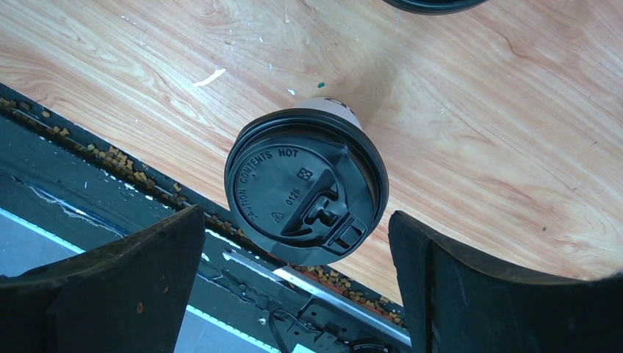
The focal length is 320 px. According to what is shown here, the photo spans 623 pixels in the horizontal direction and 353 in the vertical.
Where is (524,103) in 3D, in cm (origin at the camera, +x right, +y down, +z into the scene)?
(16.6, -5.5, 24.0)

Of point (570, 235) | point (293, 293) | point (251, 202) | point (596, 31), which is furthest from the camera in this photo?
point (293, 293)

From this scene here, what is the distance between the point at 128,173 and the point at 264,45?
209 millimetres

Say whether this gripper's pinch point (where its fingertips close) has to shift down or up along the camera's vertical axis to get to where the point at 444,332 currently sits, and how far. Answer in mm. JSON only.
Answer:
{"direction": "down", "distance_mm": 25}

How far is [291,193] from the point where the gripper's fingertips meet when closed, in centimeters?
1.6

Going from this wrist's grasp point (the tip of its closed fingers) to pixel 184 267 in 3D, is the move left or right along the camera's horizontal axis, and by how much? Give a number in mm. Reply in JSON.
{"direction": "left", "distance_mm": 43}

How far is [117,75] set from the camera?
0.28 m

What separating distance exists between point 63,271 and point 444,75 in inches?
9.92

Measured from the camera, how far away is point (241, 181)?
6.52 inches

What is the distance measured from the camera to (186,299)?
0.411ft

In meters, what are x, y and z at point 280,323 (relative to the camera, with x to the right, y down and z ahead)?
(-0.033, 0.175, 0.370)

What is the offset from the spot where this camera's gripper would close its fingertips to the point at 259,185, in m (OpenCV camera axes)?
(-0.019, -0.012, 0.015)

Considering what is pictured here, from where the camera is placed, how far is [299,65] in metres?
0.25

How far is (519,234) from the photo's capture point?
0.937 feet

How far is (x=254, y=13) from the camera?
0.789 feet

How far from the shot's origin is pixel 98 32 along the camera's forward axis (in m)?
0.26

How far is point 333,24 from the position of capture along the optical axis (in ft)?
0.78

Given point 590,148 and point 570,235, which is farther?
point 570,235

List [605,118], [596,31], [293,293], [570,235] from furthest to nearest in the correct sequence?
1. [293,293]
2. [570,235]
3. [605,118]
4. [596,31]

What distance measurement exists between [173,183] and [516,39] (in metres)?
0.33

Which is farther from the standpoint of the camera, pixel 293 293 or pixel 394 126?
pixel 293 293

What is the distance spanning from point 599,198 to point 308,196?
263 millimetres

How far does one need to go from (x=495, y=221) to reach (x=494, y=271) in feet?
0.81

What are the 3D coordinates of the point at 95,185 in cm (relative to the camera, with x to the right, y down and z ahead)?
(-22.5, 1.2, 33.2)

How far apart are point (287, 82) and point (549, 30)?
0.629ft

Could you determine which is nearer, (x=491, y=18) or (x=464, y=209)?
(x=491, y=18)

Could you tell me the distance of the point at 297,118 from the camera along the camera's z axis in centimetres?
15.6
